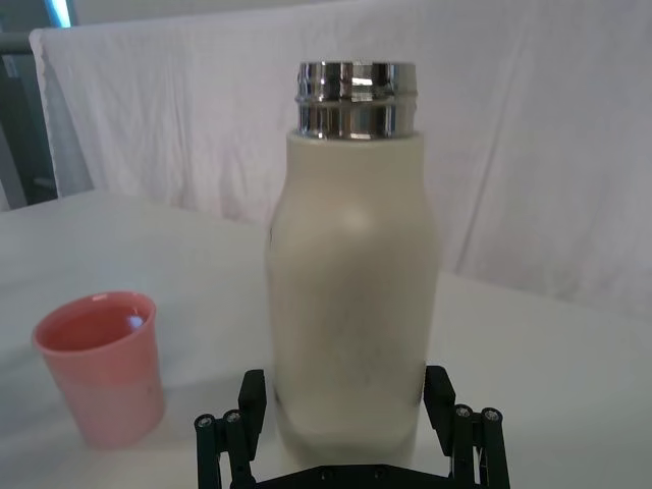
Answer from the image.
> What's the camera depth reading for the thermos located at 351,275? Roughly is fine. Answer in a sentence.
The camera is 126 mm from the thermos located at 351,275.
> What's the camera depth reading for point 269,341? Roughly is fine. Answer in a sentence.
The camera is 363 mm from point 269,341.
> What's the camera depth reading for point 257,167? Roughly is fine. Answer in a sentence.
The camera is 664 mm from point 257,167.
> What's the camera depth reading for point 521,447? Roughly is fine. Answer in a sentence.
The camera is 258 mm from point 521,447.
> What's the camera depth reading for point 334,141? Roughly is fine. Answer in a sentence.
The camera is 124 mm from point 334,141.
